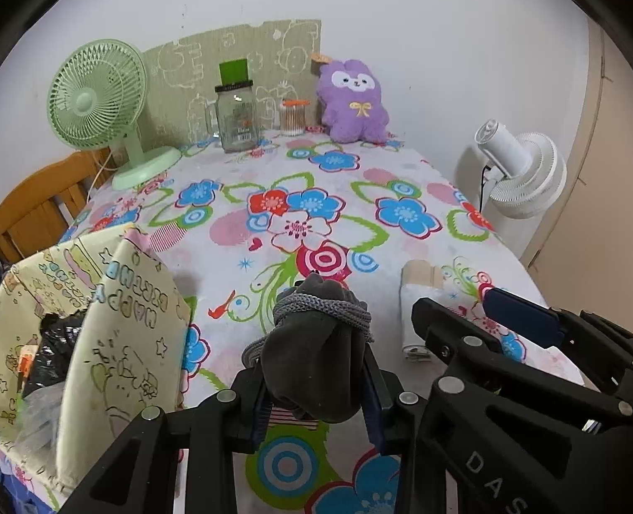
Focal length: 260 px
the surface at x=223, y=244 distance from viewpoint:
26 cm
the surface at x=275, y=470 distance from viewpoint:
11 cm
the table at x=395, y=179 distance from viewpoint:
36 cm
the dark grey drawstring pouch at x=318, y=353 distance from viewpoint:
8 cm
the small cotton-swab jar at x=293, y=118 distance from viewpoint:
48 cm
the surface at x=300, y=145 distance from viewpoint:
46 cm
